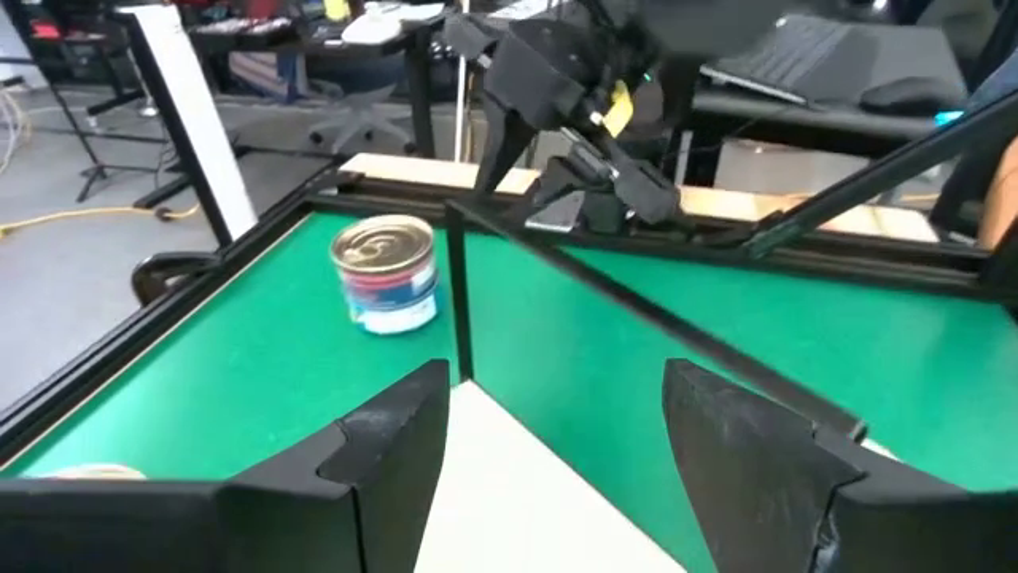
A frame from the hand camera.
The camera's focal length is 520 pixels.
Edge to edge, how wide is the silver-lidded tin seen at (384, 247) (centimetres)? About 7.5cm, judging by the image.
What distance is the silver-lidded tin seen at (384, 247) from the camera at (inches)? 16.8in or so.
